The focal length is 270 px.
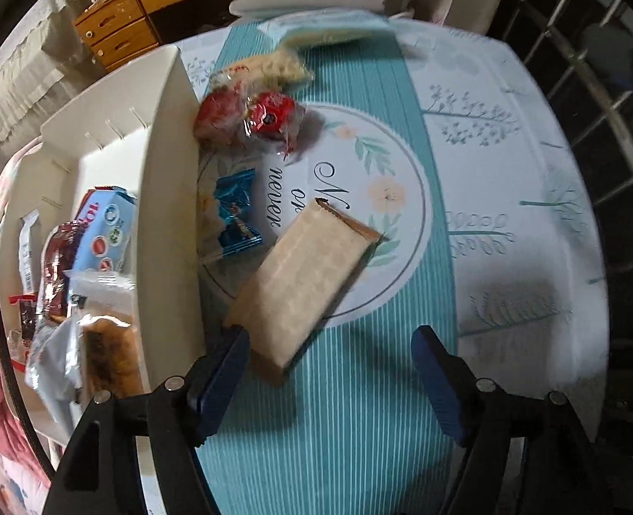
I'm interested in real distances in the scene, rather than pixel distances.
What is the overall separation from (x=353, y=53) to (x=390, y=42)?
6.0cm

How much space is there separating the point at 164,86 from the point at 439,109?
25.3cm

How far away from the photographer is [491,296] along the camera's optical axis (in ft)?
0.619

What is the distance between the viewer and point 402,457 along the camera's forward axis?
164 mm

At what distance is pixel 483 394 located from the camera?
0.066 m

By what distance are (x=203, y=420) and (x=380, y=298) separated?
154 millimetres

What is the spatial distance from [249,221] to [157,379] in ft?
0.452

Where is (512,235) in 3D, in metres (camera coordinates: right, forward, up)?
(0.175, 0.199, 0.020)

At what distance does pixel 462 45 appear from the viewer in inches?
10.35

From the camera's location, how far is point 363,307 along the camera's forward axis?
0.193m

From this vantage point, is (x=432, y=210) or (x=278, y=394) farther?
(x=432, y=210)

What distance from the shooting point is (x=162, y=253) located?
0.144m

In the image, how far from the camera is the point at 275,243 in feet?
0.675

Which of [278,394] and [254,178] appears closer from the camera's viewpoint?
[278,394]

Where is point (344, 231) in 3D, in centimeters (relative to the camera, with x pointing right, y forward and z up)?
(2.0, 19.2, 1.8)

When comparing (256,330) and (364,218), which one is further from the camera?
(364,218)

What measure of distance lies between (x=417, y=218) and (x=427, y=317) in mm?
78

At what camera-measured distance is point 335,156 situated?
0.727 feet

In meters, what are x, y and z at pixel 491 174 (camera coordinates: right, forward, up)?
(0.165, 0.213, 0.079)

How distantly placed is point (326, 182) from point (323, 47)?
199mm

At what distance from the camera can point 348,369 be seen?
18.3cm
